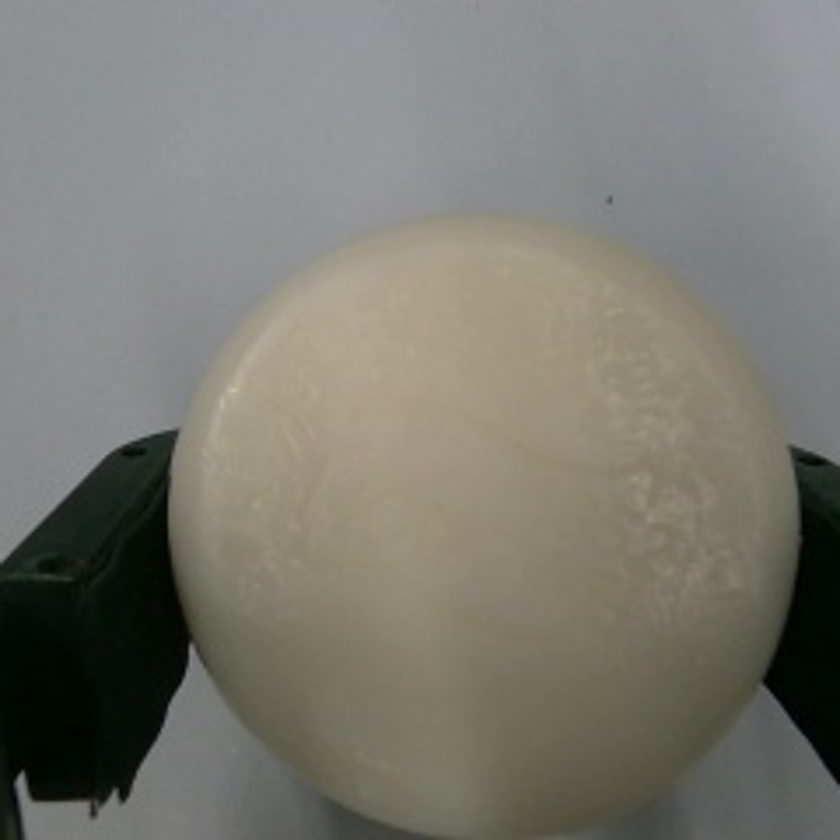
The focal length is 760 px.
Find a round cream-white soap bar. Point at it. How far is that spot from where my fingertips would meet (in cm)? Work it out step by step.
Where the fingertips would meet: pixel (443, 463), depth ≈ 11.2 cm
Round cream-white soap bar: pixel (484, 495), depth ≈ 7.1 cm
Ahead = object depth - fingertip depth = 7.1 - 11.2 = -4.1 cm
Right of the fingertips ≈ 0.1 cm
Down from the fingertips ≈ 0.1 cm
Straight-line distance = √(ahead² + right² + down²) = √((-4.1)² + 0.1² + 0.1²) = 4.1 cm
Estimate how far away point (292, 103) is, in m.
0.129
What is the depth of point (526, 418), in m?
0.072
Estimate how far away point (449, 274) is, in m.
0.075
